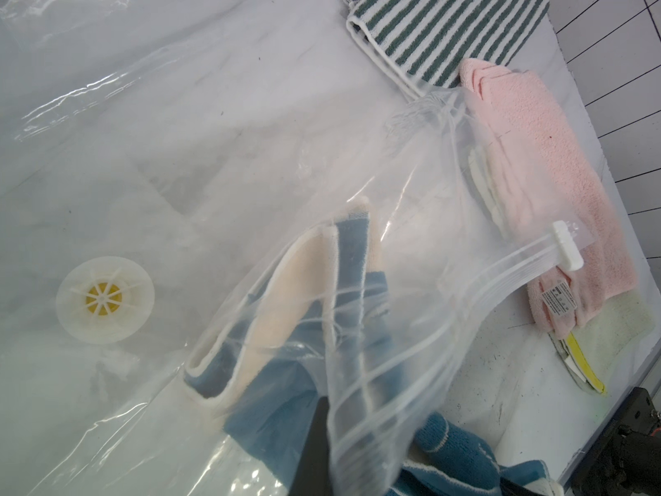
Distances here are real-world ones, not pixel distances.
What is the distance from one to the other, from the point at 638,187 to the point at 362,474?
0.69m

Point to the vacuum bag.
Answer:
(384, 344)

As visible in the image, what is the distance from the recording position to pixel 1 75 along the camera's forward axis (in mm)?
175

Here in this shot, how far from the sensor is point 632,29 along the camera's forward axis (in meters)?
0.44

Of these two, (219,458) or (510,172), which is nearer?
(219,458)

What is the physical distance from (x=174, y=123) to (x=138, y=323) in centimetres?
14.4

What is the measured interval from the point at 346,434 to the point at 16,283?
22.0 centimetres

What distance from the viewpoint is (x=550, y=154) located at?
369mm

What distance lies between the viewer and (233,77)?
0.24 meters

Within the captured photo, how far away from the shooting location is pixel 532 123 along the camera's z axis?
0.36 metres

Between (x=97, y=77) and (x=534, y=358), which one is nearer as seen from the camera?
(x=97, y=77)

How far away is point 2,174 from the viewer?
168 millimetres

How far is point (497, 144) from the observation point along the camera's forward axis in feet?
1.07

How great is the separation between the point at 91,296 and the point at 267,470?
6.73 inches

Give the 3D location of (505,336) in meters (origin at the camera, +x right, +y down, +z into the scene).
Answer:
(0.203, 0.097, 0.333)

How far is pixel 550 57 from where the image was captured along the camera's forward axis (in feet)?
1.53

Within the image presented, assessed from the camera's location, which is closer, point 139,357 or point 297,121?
point 139,357

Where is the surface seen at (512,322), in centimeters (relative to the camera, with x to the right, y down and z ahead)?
(21.5, 8.3, 34.0)
